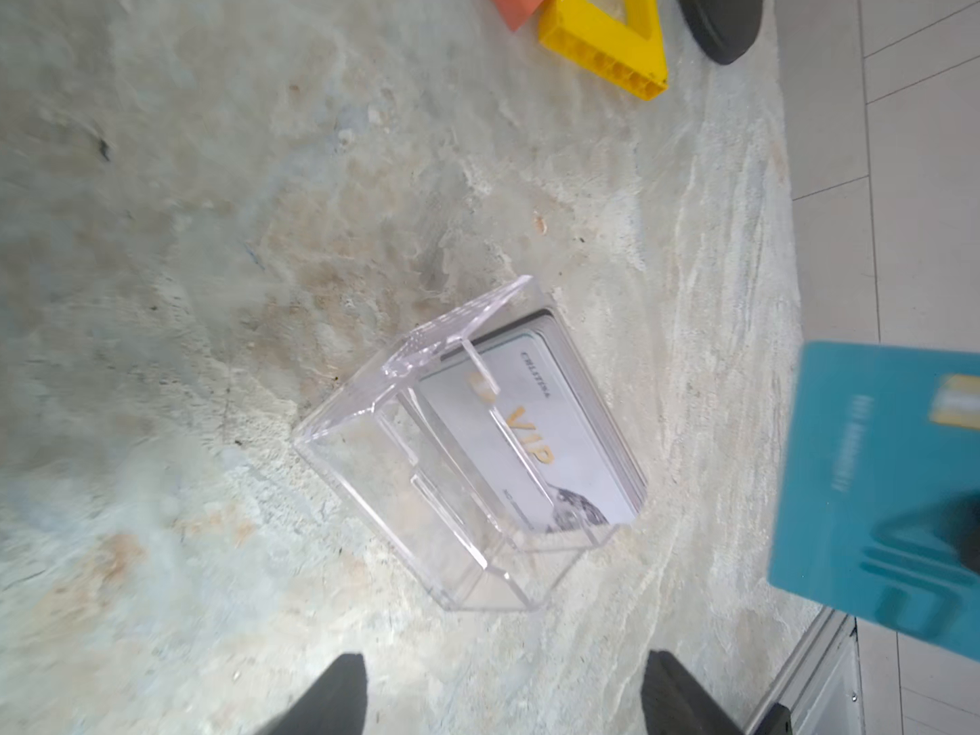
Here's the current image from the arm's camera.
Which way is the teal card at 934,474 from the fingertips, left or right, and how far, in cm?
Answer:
right 12.1
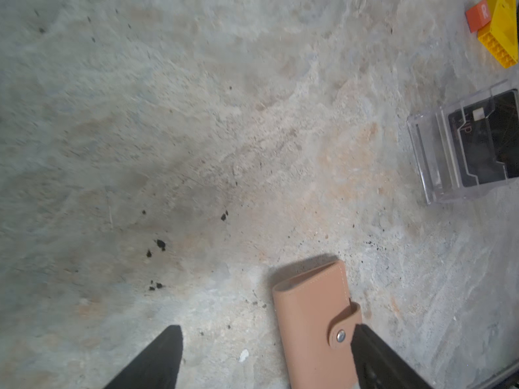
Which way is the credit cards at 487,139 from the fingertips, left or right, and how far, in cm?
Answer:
right 24.5
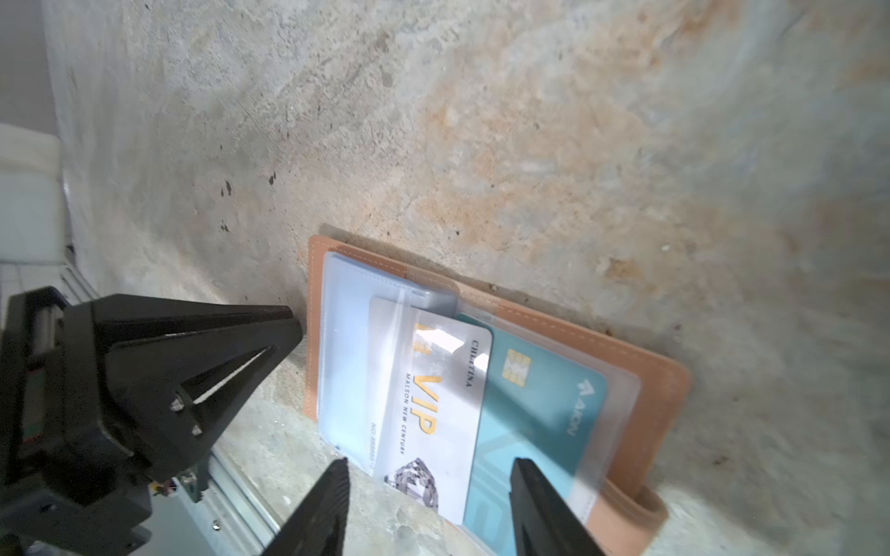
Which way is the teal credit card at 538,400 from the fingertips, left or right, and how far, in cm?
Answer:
right 3.7
